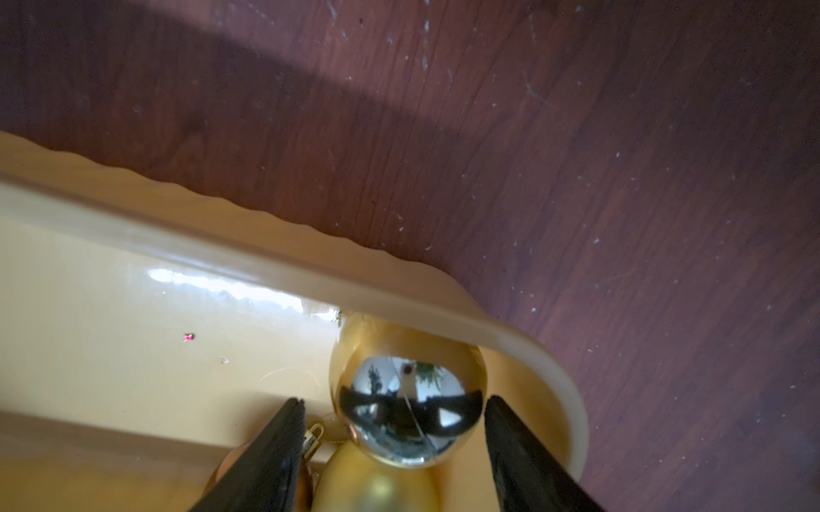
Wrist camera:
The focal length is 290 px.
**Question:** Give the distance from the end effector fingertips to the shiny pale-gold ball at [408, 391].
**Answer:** 2 cm.

